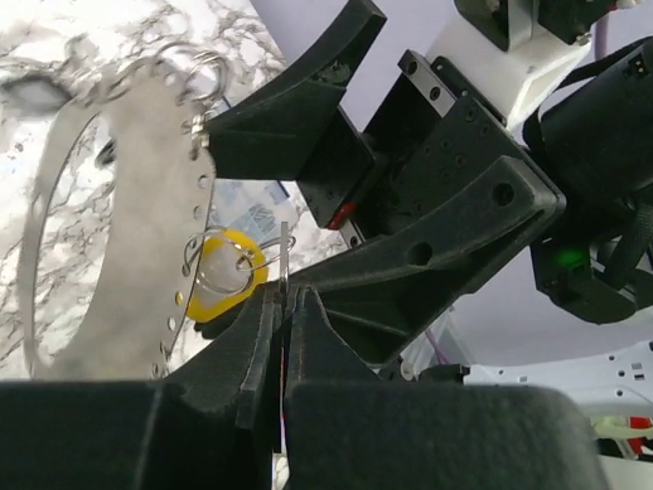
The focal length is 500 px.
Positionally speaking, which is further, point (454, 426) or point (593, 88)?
point (593, 88)

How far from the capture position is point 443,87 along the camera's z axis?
8.06 inches

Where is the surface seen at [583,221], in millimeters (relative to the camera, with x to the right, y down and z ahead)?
(136, -13, 264)

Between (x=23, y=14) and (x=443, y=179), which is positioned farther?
(x=23, y=14)

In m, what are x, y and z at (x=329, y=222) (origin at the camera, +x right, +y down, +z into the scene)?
(0.001, -0.012, 0.251)

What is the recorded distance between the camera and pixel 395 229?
0.223 m

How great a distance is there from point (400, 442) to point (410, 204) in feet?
0.608

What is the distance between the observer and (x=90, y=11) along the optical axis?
1.699 feet

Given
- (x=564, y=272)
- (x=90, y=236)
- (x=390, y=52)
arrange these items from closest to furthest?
(x=564, y=272) < (x=90, y=236) < (x=390, y=52)

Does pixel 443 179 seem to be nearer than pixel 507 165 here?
No

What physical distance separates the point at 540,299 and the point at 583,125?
0.660 metres

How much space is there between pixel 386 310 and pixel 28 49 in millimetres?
453

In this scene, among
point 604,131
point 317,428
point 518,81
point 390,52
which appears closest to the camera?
point 317,428

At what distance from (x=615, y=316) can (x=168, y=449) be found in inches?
12.05

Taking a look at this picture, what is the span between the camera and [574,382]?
1.643ft

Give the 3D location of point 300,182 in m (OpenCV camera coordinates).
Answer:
(-0.014, -0.035, 0.272)

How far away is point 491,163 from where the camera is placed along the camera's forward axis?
18.1 centimetres

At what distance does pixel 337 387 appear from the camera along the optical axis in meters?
0.034

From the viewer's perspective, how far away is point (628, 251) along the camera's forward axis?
0.258 m

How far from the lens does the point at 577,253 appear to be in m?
0.272

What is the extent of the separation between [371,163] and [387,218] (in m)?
0.027

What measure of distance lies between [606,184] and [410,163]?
97 millimetres

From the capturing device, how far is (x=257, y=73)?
70.9 centimetres
